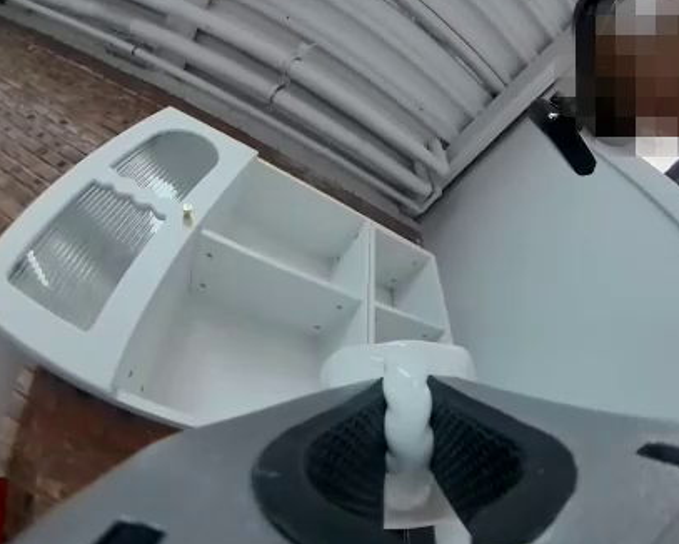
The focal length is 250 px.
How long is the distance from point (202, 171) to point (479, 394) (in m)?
0.68

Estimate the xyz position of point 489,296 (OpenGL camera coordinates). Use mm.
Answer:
(648, -115, -969)

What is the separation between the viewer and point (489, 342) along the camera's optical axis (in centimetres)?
88.9

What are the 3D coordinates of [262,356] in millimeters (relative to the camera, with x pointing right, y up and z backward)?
(-205, -220, -658)

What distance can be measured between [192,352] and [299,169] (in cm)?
106.2

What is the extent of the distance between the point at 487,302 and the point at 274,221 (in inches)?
36.10

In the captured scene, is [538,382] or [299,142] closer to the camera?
[538,382]

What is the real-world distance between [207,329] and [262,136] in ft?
3.56

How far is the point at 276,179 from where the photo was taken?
2.383ft

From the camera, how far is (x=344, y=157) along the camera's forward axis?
130.0 cm

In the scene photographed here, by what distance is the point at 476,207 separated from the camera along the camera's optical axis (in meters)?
1.23

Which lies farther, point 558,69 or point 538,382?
point 558,69

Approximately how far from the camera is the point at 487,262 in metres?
1.04

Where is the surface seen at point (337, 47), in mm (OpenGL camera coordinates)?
(-74, 1262, -1141)

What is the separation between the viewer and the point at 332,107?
1184 mm

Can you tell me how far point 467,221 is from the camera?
125.9cm

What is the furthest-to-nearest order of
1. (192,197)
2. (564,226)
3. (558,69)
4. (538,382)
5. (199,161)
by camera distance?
(558,69) > (564,226) > (538,382) > (199,161) > (192,197)

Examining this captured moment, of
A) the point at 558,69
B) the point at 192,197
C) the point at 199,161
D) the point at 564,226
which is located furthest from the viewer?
the point at 558,69

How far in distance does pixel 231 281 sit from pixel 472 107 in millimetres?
1660

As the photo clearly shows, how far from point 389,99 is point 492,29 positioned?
0.77m

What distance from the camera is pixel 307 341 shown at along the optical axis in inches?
29.10

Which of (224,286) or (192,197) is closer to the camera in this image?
(192,197)

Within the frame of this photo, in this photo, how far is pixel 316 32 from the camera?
108.9 cm
